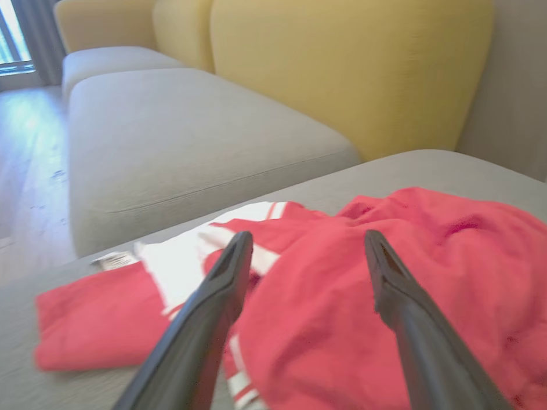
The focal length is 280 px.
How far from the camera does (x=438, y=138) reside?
676mm

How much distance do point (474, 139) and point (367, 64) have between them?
1.258ft

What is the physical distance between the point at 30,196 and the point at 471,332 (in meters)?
1.457

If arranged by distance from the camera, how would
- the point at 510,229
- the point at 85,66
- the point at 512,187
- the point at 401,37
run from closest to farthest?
the point at 510,229 < the point at 512,187 < the point at 401,37 < the point at 85,66

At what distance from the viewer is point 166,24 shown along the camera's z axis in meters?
1.888

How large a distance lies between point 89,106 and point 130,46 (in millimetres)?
1690

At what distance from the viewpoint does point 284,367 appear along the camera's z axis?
0.126 m

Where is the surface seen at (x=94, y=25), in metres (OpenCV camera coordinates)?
(-1.248, -1.258, 2.120)

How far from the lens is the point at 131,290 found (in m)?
0.237

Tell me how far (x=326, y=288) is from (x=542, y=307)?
10.5cm

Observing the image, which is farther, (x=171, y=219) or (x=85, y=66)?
(x=85, y=66)

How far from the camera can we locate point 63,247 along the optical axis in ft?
2.963

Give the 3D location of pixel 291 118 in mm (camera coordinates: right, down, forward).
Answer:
(46, -215, 714)

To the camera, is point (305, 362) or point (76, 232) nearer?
point (305, 362)

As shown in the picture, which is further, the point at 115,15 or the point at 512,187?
the point at 115,15

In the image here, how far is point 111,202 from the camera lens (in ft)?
1.462

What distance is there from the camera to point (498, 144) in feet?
2.193

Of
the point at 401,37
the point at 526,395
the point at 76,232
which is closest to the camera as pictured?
the point at 526,395

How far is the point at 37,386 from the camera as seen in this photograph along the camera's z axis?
0.179 metres

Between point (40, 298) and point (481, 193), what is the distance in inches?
19.28

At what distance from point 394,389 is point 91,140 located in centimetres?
70.0

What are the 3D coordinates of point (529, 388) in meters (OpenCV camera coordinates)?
(0.115, 0.083, 0.107)

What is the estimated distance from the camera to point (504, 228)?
0.463 feet
